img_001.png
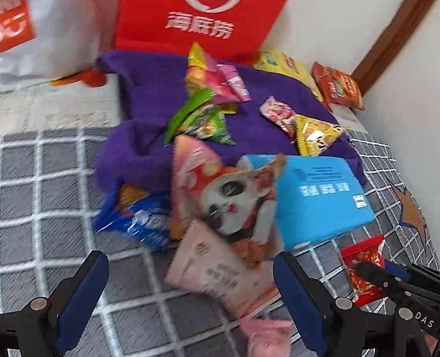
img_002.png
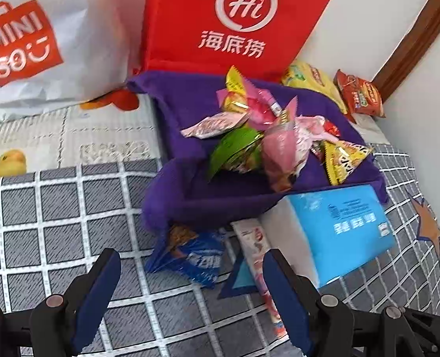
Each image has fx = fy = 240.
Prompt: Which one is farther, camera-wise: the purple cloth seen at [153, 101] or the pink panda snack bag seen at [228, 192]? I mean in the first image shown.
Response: purple cloth

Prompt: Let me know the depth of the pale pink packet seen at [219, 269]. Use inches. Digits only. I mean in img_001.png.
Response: 6.3

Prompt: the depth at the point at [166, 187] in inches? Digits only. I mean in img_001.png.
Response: 7.9

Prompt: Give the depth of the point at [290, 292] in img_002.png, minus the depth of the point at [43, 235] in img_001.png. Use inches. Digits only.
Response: -2.5

